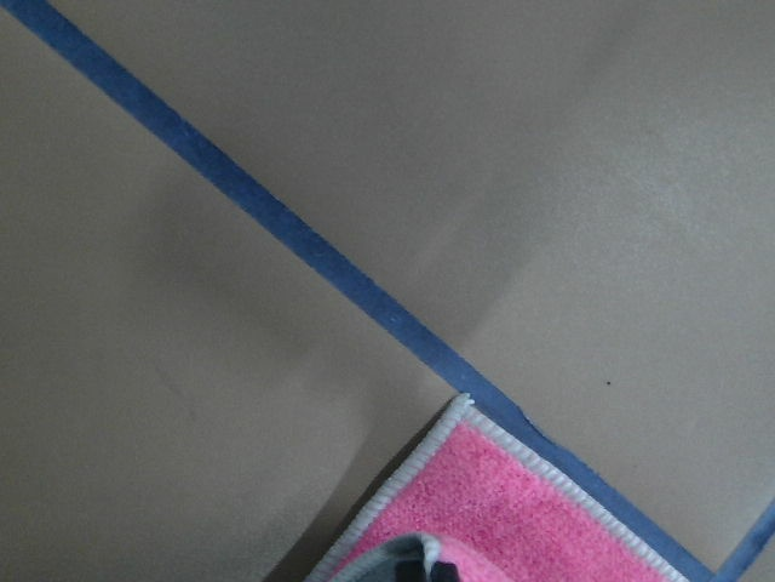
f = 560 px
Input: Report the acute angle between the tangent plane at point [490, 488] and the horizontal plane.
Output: 11°
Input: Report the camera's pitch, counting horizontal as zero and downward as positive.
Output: 82°
